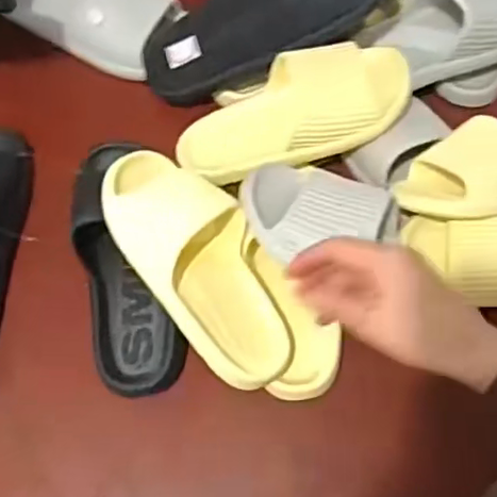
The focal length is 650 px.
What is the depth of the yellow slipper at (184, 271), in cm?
62.1
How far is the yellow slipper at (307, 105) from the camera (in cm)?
66.3
